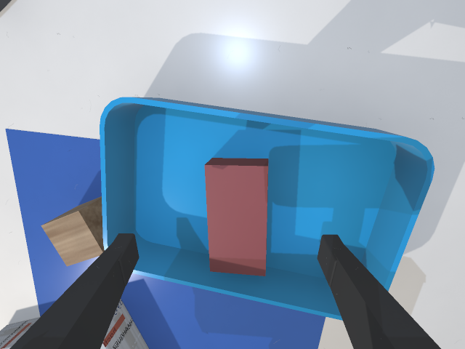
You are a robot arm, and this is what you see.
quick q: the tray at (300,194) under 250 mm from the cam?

Yes

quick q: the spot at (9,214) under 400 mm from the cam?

Yes

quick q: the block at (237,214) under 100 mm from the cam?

No

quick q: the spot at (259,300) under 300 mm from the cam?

Yes

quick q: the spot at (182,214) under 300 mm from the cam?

Yes

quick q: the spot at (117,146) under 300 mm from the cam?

Yes

